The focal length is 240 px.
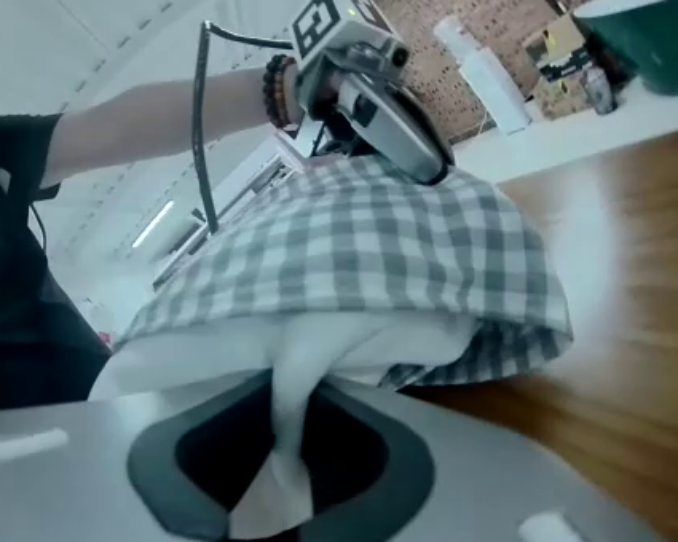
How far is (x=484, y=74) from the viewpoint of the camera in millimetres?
1770

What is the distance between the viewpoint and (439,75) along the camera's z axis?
2.434m

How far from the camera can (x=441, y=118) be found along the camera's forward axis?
299.4 cm

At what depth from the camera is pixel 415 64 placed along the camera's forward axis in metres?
2.502

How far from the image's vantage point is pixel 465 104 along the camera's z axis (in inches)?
99.96
